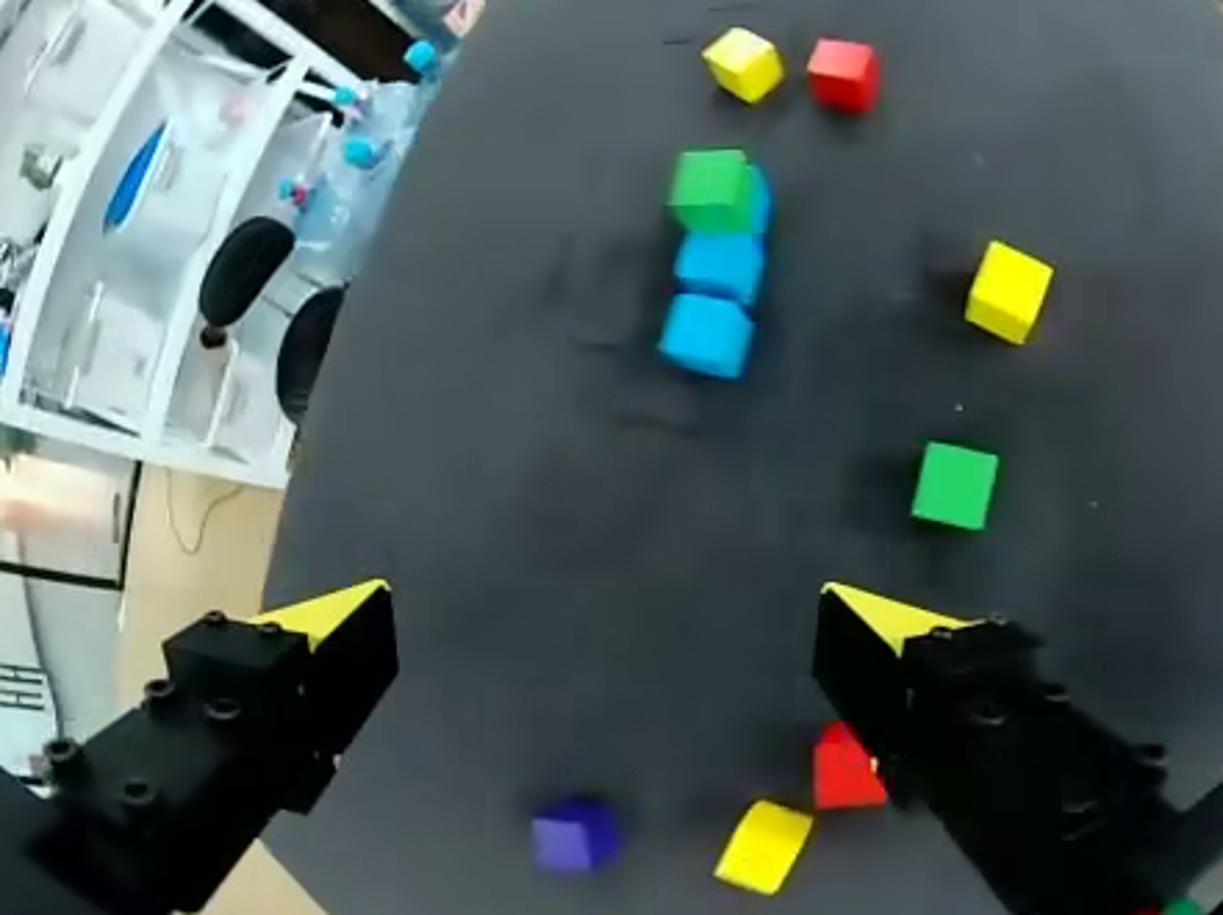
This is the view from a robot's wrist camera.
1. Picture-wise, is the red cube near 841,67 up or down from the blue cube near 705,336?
up
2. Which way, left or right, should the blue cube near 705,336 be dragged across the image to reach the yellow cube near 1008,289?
right
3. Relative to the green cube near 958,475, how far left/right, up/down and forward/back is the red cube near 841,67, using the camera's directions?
8mm to the left, 209mm up, 72mm forward
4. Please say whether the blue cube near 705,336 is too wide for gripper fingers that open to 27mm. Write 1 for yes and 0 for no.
1
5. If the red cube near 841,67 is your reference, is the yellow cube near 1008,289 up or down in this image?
down
